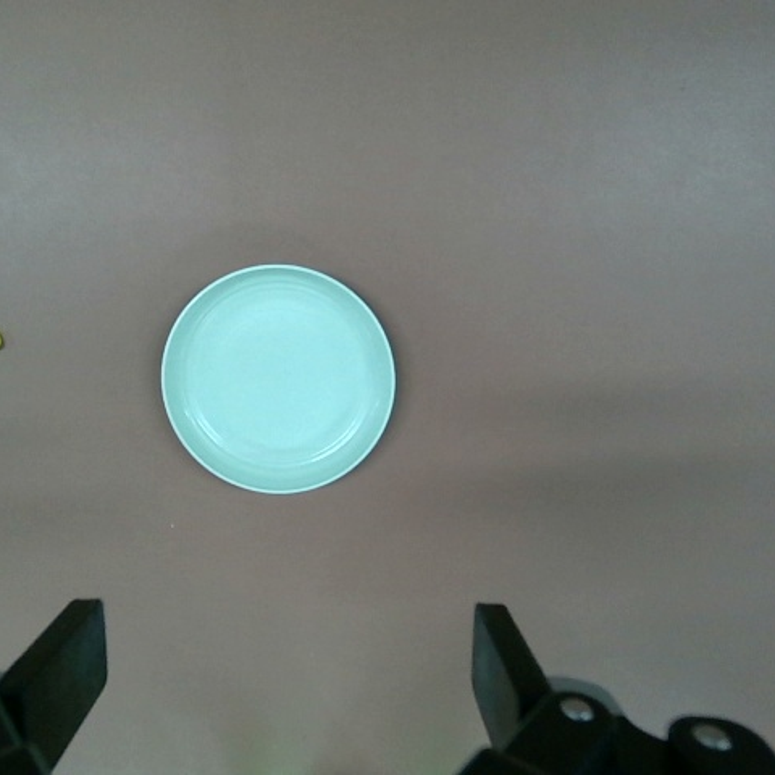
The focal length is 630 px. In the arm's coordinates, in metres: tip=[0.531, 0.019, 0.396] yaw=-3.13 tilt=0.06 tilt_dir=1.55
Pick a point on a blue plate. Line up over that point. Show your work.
Blue plate: at (276, 367)
Spot straight below the gripper: (321, 377)
Offset right in the picture ≈ -0.039 m
Offset up in the picture ≈ 0.009 m
Picture right, in the arm's axes = (cos(yaw), sin(yaw)) = (cos(-3.13), sin(-3.13)) = (-1.000, -0.012)
Picture up, in the arm's axes = (-sin(yaw), cos(yaw)) = (0.012, -1.000)
Move = offset right · picture right + offset up · picture up = -0.039 · (-1.000, -0.012) + 0.009 · (0.012, -1.000) = (0.039, -0.009) m
Target = tip + move = (0.531, 0.019) + (0.039, -0.009) = (0.570, 0.010) m
Length of the move = √(0.039² + (-0.009)²) = 0.040 m
Lined up to begin with (within 0.02 m)? 0.040 ≥ 0.02, so no
